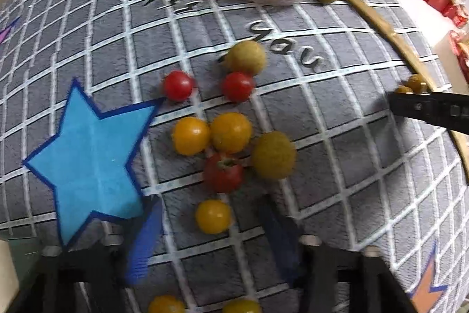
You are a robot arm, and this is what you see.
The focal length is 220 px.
Input: What's the grasp width for the small yellow tomato near (213,216)? A rough figure will do.
Output: Roughly 2 cm
Input: Tell me the distance between the camera and the red tomato near (223,172). A rough figure will do.
Output: Roughly 11 cm
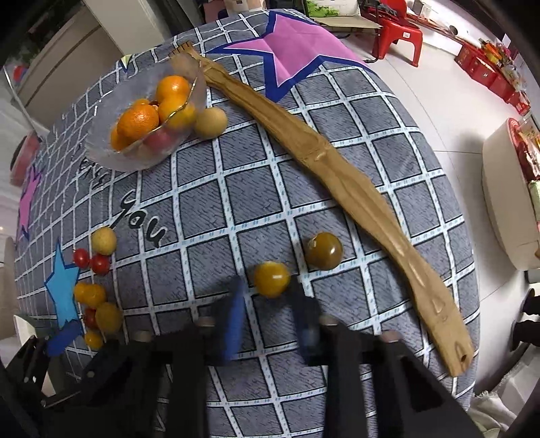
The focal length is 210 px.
Input: Tell me the distance between the camera and the long wooden stick. A rough figure will do.
Output: Roughly 13 cm
